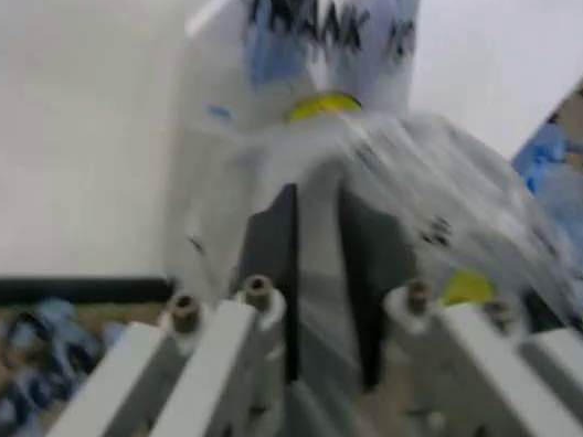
### What's the depth to point (385, 345) in centimetres? Roughly is fine. Don't use digits.
Ten centimetres

### point (4, 430) vs point (52, 125), which is further away
Point (4, 430)

### Depth comparison between point (211, 109) and point (433, 62): which is farther?
Point (433, 62)

### Distance of point (204, 57) from the lens in centimetres? Roughly is fine. Don't use digits.
Thirty-two centimetres

